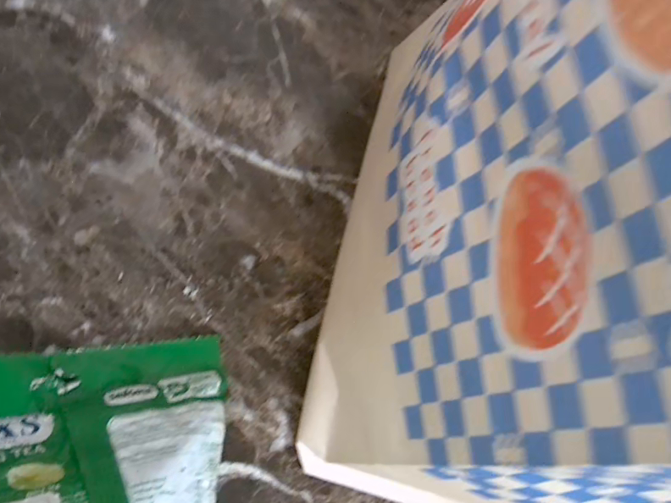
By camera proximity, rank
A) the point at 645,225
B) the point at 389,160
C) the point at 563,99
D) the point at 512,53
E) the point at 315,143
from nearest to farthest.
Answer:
1. the point at 645,225
2. the point at 563,99
3. the point at 512,53
4. the point at 389,160
5. the point at 315,143

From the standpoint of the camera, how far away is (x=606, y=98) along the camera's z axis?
15.2cm

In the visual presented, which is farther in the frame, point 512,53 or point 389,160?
point 389,160

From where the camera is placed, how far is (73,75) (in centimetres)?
29.3

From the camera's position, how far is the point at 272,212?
330mm

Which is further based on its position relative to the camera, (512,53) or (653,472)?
(512,53)

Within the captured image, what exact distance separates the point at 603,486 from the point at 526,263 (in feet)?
0.216

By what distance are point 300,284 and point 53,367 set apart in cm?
13.6

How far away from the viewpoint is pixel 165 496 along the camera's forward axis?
22.7cm

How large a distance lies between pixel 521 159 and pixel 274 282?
0.567 feet

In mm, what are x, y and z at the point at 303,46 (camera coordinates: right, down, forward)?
(-21, -125, 373)

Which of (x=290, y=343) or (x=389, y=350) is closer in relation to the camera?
(x=389, y=350)

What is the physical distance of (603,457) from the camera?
14.6 centimetres

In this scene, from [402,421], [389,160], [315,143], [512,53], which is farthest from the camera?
[315,143]

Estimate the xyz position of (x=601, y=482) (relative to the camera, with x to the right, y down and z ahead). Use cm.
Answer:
(7.8, 6.3, 16.6)

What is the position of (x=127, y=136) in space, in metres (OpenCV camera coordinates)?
(-0.109, -0.057, 0.299)

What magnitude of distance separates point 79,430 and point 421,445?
131 millimetres

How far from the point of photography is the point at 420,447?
0.214 m

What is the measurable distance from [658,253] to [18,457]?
0.707ft

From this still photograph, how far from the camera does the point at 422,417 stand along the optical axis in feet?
0.703

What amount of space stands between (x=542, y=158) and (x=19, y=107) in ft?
0.797

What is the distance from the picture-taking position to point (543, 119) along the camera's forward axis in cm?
17.2

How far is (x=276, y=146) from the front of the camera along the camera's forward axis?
34.3 cm
